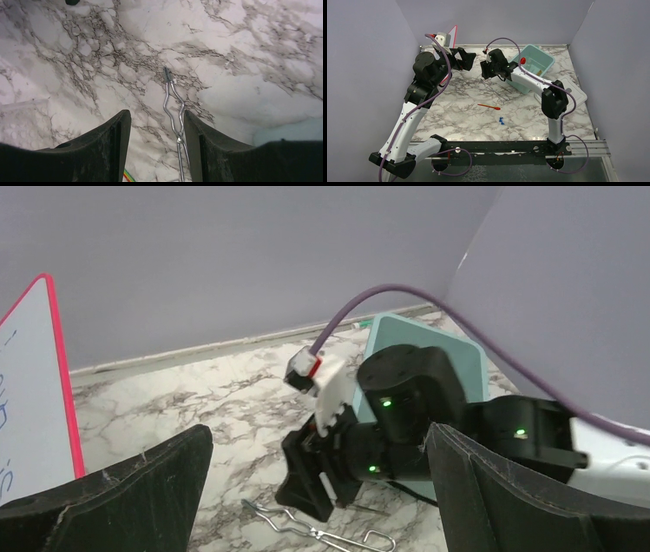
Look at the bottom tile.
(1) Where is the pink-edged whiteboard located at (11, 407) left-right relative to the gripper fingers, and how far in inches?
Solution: left 12.9 inches
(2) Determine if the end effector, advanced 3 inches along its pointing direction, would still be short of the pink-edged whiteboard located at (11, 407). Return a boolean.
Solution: true
